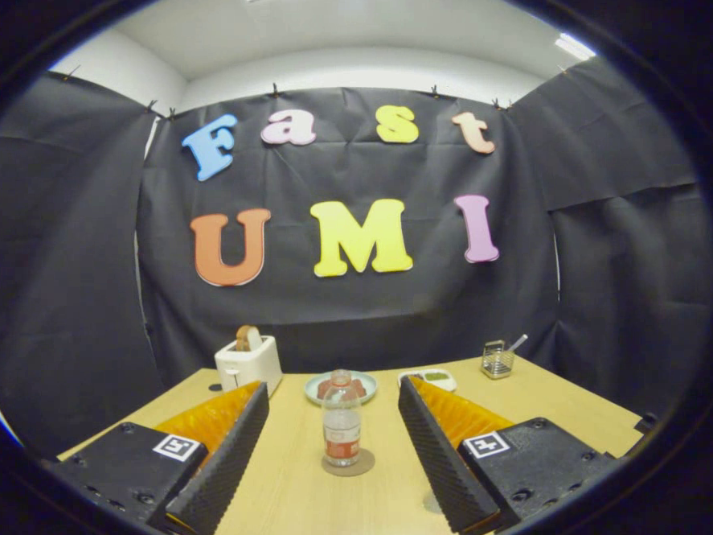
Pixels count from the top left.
Q: From this vantage point, how far off is the white toaster seen at (248,364)?
A: 57.1 cm.
Q: How far from the camera would you say the pale plate seen at (365,383) is?
A: 69.5 cm.
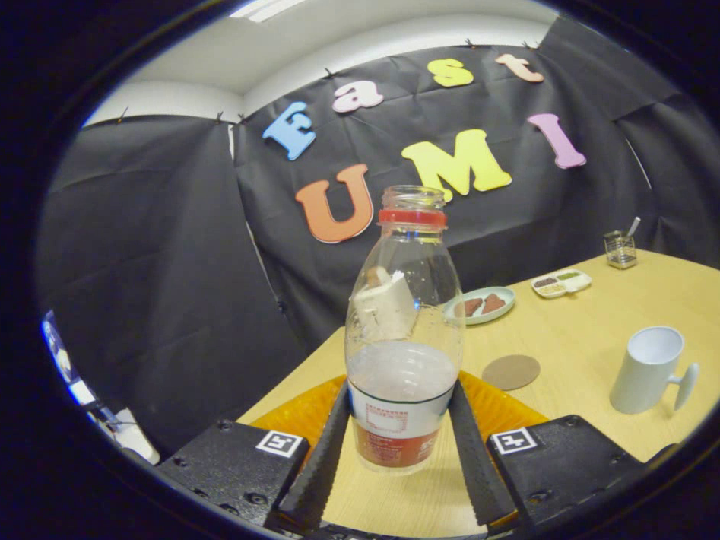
Q: From this vantage point, how far off is the bottle seen at (404,331)?
A: 9.4 cm.
Q: How far from the camera would you say the spot at (409,132) is?
A: 81.8 cm.
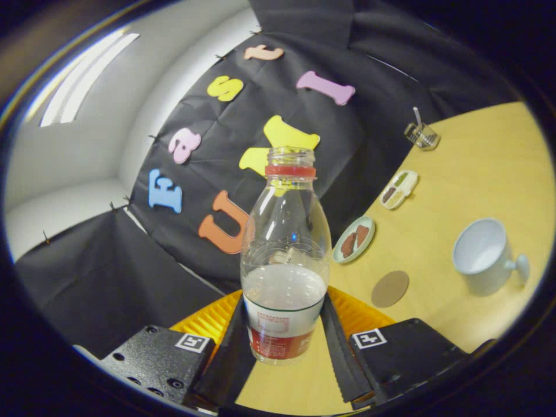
Q: From this vantage point, how far off is the round brown coaster seen at (390,288)?
A: 31.3 cm.
Q: How far from the camera would you say the spot at (322,240) is?
A: 10.7 cm.
